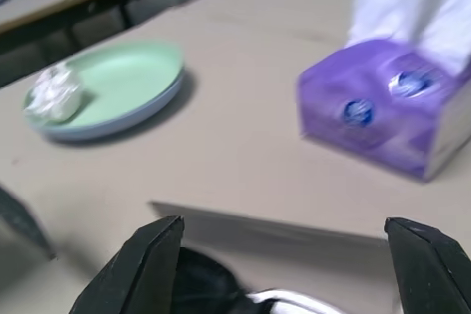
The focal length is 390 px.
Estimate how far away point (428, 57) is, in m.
0.277
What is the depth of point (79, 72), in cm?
51.6
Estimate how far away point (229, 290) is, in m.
0.225
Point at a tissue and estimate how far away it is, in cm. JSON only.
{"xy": [56, 93], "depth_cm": 43.3}
